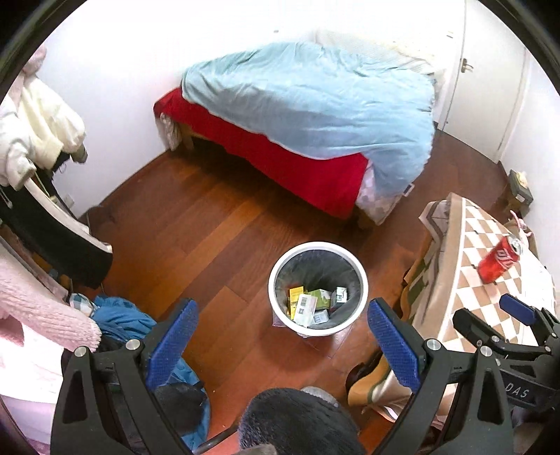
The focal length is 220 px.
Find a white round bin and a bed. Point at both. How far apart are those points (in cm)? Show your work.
White round bin: pixel (362, 280), depth ≈ 50.8 cm
Bed: pixel (315, 115), depth ≈ 59.2 cm
Difference in the image plane ≈ 50.0 cm
Depth difference = 59.2 - 50.8 = 8.4 cm
Distance = sqrt(difference in the image plane^2 + depth difference^2) = sqrt(50.0^2 + 8.4^2) = 50.7 cm
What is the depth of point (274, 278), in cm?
52.7
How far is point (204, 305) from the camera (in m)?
0.759
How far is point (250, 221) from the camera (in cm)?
100.0
